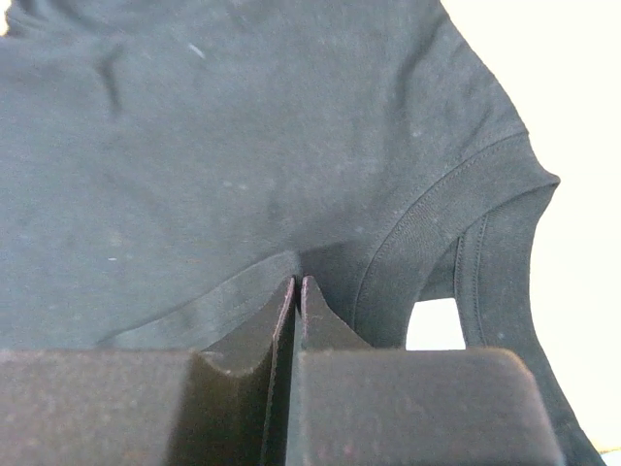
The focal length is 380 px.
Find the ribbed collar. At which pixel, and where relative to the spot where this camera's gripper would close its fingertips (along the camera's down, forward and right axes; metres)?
[427,252], offset (-0.011, 0.034, 0.061)

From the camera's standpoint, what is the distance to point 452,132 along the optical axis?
0.178m

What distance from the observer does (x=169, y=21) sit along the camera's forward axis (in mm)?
210

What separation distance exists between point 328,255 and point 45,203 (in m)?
0.184

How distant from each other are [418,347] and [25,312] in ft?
0.807

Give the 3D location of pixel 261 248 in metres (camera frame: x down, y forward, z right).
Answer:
(0.007, 0.204, -0.028)

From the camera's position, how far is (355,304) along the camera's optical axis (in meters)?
0.192

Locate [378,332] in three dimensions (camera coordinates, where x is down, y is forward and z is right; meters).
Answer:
(0.049, 0.190, 0.033)

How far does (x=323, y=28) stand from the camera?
0.190 meters

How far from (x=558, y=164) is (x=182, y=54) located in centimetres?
19.8

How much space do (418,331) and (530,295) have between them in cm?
5.3

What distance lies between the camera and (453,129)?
17.8 cm

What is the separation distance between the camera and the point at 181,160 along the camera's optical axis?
8.37 inches

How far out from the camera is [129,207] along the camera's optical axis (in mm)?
222

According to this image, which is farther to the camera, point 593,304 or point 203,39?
point 203,39

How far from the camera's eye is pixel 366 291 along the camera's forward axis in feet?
0.626

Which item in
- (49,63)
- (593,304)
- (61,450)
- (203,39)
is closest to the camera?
(61,450)

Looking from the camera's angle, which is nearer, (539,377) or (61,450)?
(61,450)
